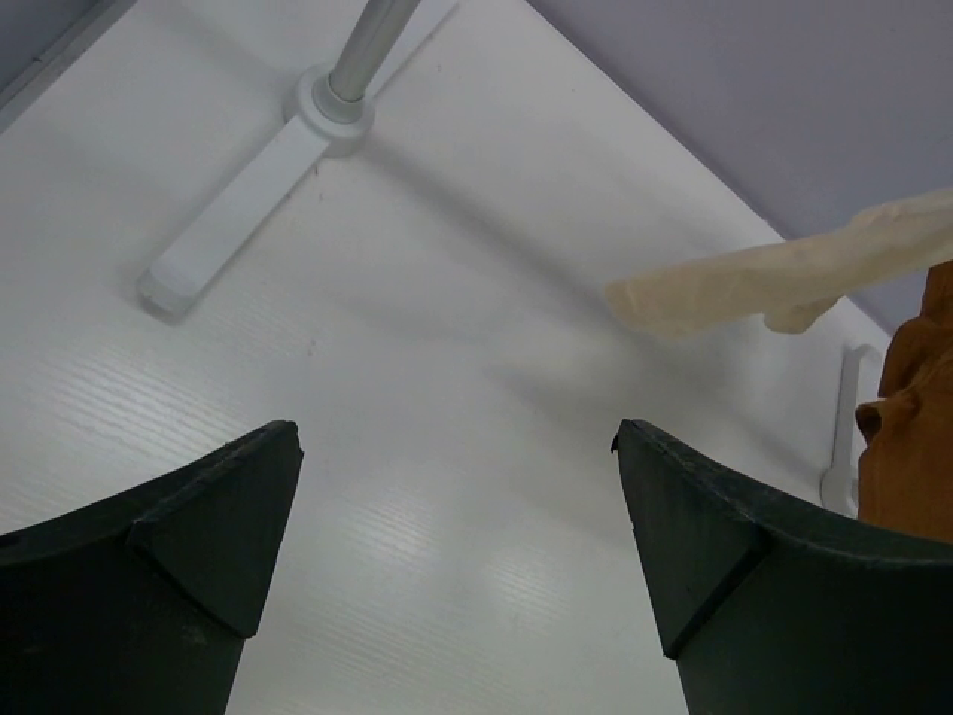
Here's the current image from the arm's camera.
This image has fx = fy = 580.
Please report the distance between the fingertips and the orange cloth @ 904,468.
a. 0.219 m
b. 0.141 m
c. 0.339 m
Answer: c. 0.339 m
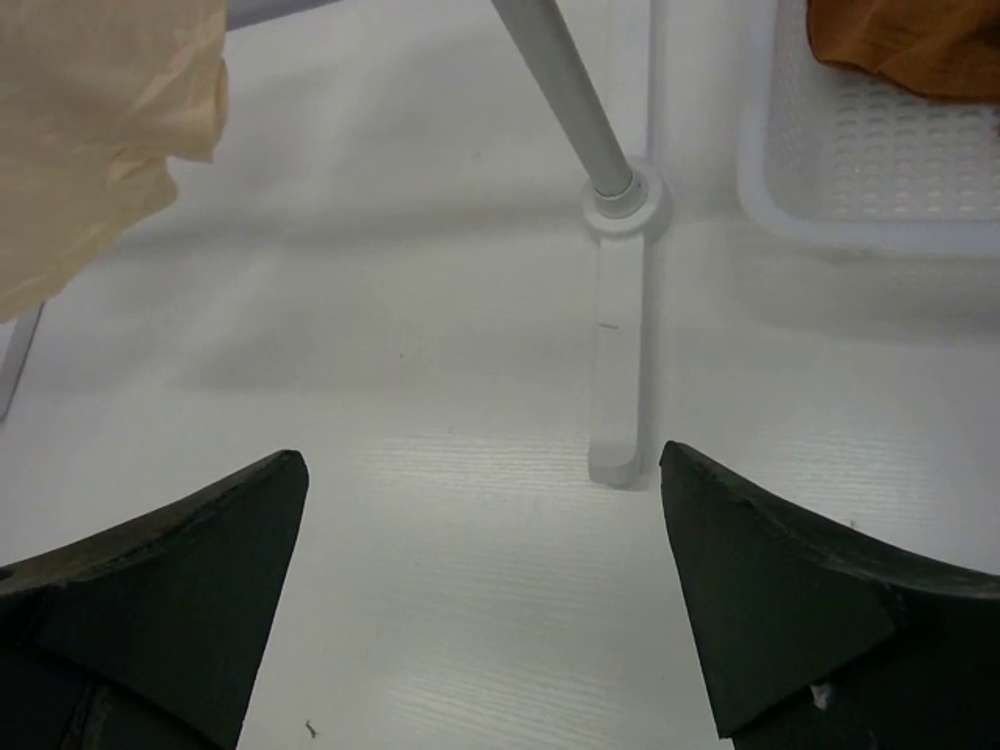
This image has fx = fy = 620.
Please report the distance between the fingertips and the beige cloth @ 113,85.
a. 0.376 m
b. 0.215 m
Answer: a. 0.376 m
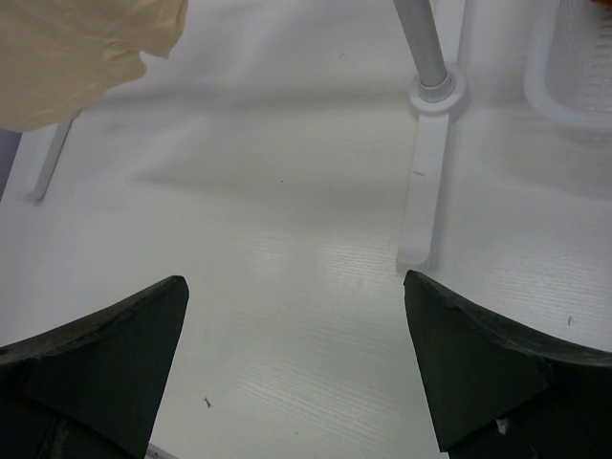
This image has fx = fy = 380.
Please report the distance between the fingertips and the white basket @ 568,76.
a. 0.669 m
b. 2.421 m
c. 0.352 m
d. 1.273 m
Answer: c. 0.352 m
